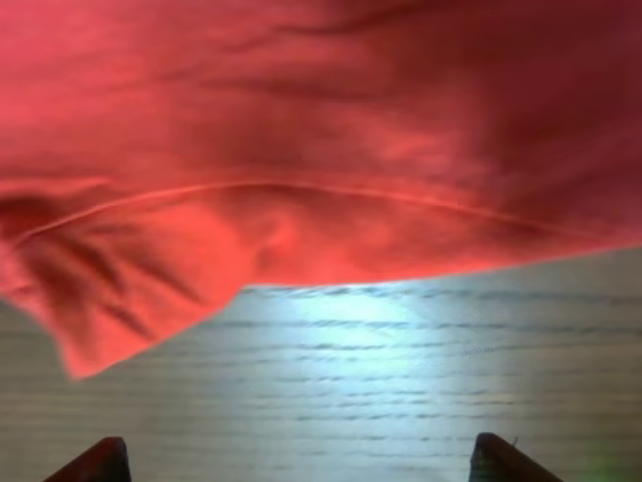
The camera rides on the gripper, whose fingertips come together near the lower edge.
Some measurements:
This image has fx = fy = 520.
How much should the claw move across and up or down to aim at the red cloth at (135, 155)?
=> 41 mm to the left; 47 mm up
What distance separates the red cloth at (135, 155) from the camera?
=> 131 mm
